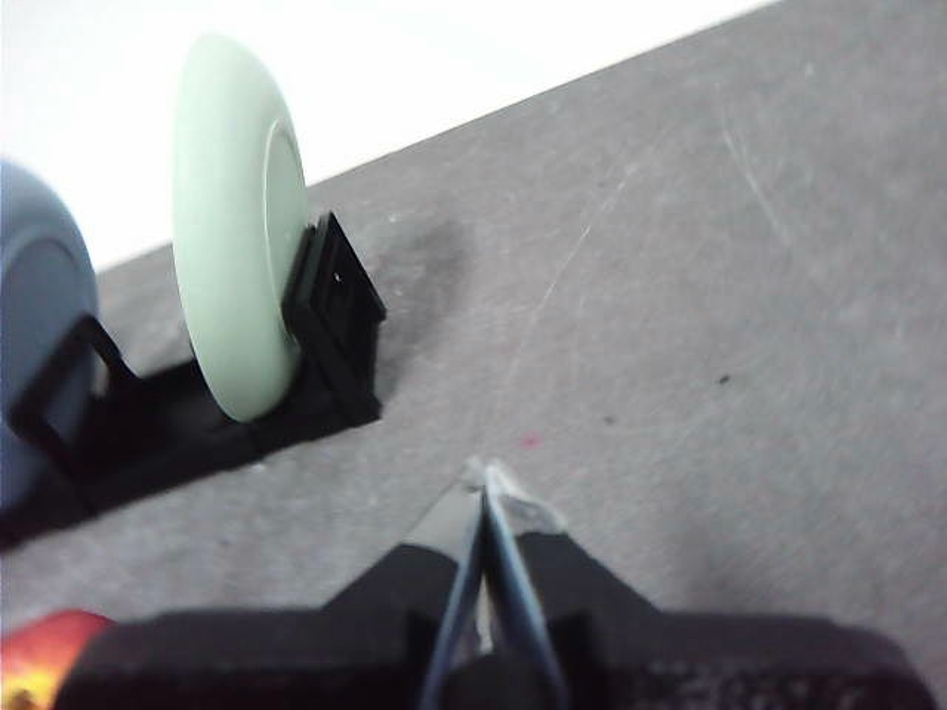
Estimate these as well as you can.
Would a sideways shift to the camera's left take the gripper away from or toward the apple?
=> toward
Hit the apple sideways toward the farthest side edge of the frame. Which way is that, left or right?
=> right
